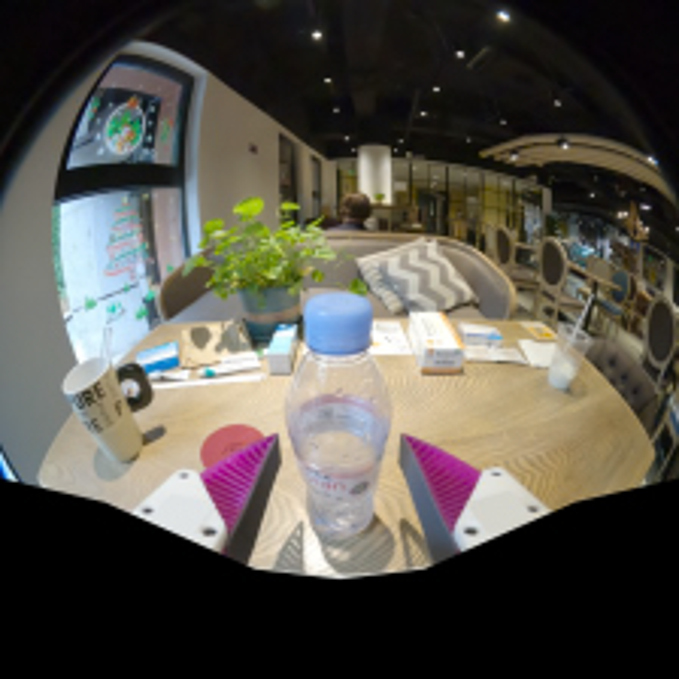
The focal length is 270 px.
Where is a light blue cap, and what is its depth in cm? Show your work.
Position in the image: (334, 322)
Opposite edges: (304, 322), (371, 322)
Size in the image = 371 - 304 = 67 px
True size ≈ 3.0 cm
Depth = focal length * true size / size in the image = 270 * 3.0 / 67 = 12.1 cm
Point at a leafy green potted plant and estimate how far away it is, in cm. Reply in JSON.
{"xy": [253, 259], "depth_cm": 47.5}
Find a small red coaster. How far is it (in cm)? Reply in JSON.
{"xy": [225, 441], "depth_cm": 30.5}
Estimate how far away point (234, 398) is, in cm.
38.7
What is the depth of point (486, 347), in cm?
51.7
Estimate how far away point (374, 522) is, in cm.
21.2
